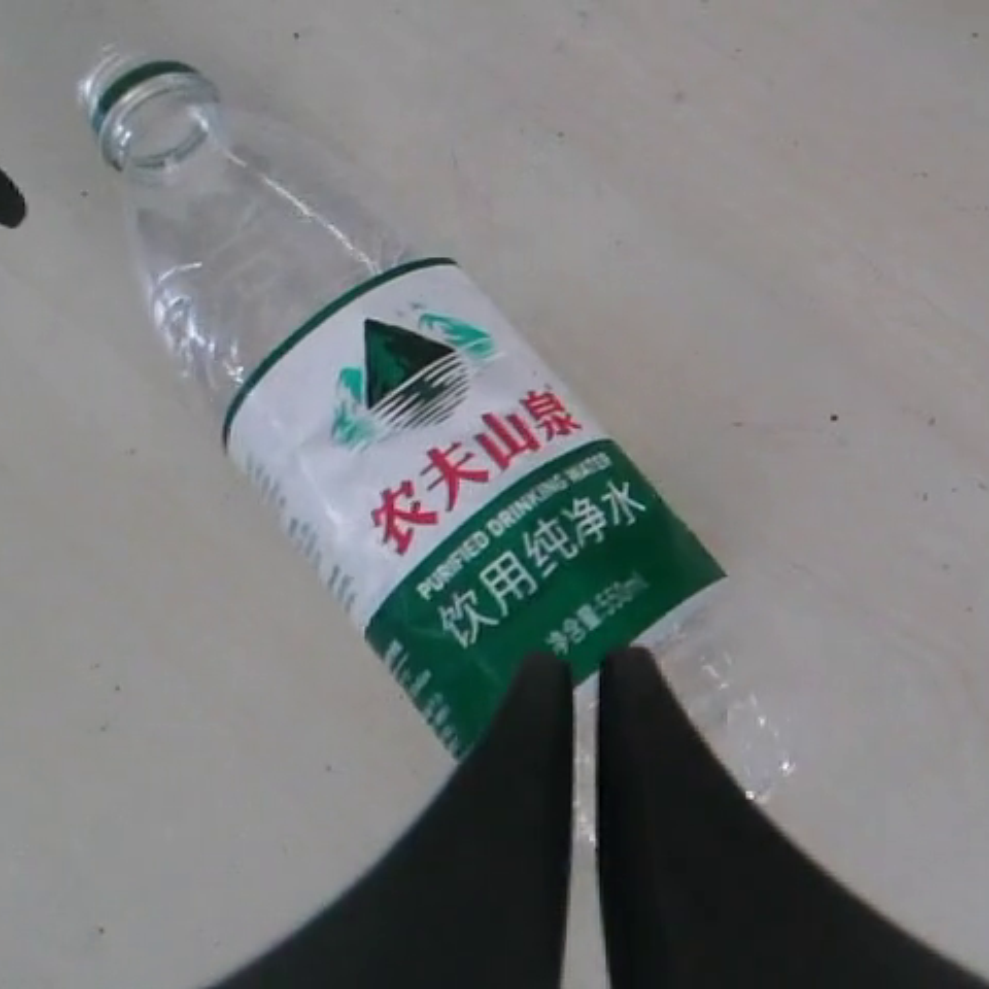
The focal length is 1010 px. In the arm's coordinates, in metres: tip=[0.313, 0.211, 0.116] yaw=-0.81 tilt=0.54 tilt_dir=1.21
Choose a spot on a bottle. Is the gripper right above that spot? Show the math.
Bottle: pixel (458, 499)
Spot straight below the gripper: (703, 647)
Offset right in the picture ≈ -0.039 m
Offset up in the picture ≈ 0.030 m
Picture right, in the arm's axes = (cos(yaw), sin(yaw)) = (cos(-0.81), sin(-0.81)) = (0.689, -0.724)
Picture up, in the arm's axes = (-sin(yaw), cos(yaw)) = (0.724, 0.689)
Move = offset right · picture right + offset up · picture up = -0.039 · (0.689, -0.724) + 0.030 · (0.724, 0.689) = (-0.005, 0.049) m
Target = tip + move = (0.313, 0.211) + (-0.005, 0.049) = (0.308, 0.260) m
Length of the move = √((-0.005)² + 0.049²) = 0.049 m
Lined up (within 0.02 m)? 0.049 ≥ 0.02, so no
